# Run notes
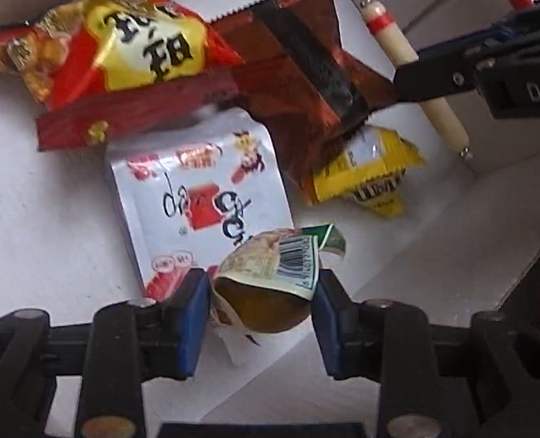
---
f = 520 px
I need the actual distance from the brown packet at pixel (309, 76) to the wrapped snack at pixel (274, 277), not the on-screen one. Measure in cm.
11.2 cm.

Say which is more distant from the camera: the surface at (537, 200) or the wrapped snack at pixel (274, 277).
The surface at (537, 200).

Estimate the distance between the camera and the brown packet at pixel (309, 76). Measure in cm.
22.5 cm.

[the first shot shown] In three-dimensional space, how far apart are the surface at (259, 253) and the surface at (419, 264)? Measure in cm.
12.8 cm.

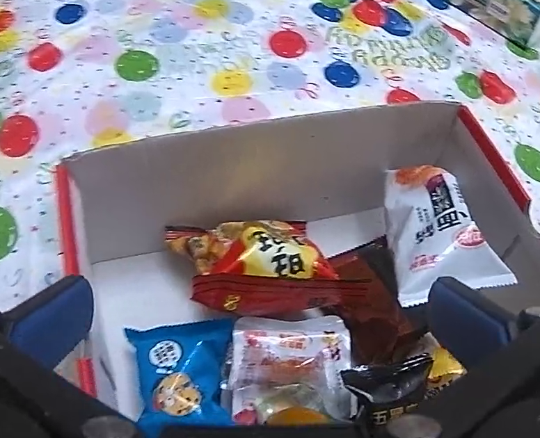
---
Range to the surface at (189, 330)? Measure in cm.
30.8 cm.

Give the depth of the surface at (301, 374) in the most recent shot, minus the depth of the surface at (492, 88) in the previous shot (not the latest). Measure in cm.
13.5 cm.

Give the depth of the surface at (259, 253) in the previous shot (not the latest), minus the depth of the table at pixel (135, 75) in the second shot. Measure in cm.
-33.1 cm.

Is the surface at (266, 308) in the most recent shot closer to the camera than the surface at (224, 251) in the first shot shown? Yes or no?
No.

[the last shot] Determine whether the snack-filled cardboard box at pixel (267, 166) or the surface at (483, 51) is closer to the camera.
The snack-filled cardboard box at pixel (267, 166).

